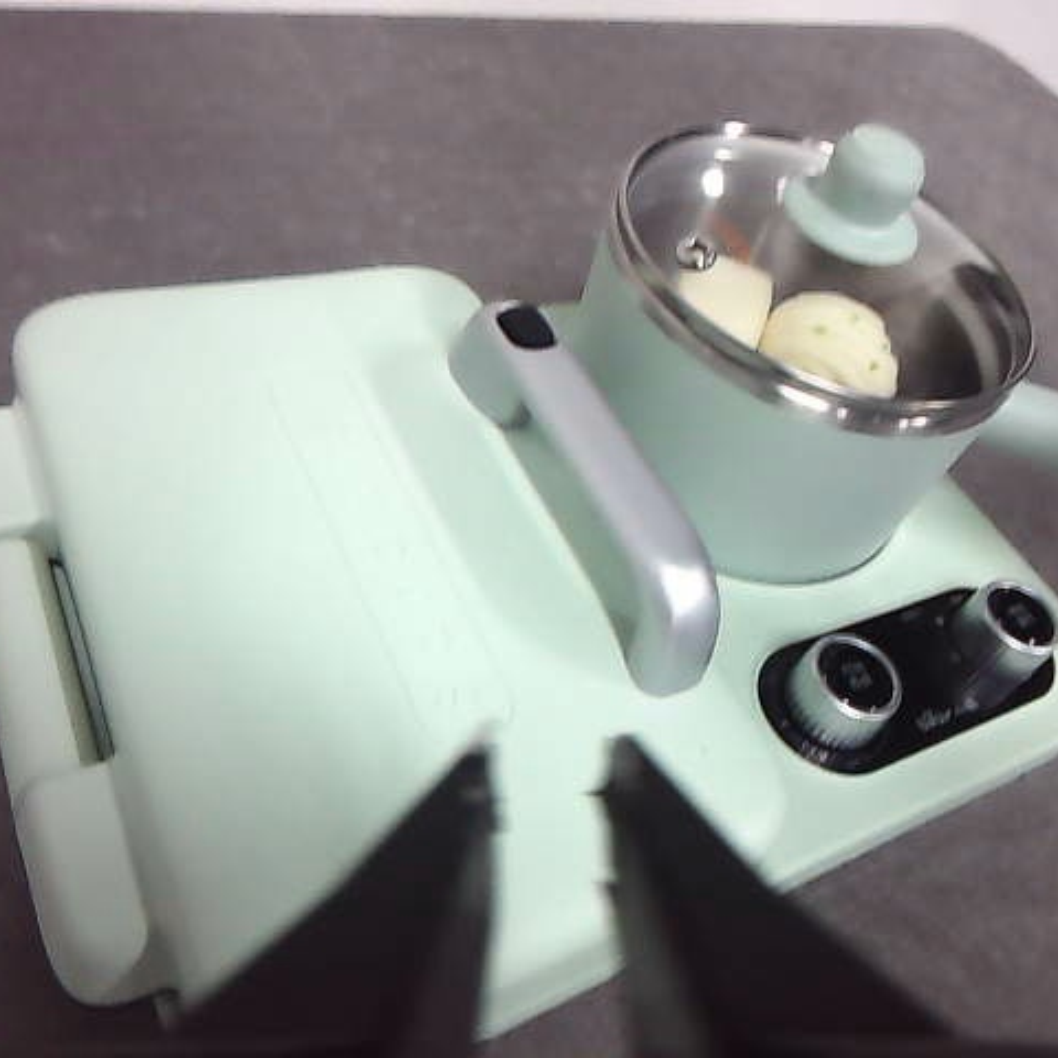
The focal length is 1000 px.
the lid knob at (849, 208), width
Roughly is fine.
That'd be about 4 cm.

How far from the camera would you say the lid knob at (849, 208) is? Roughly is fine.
Roughly 34 cm from the viewpoint.

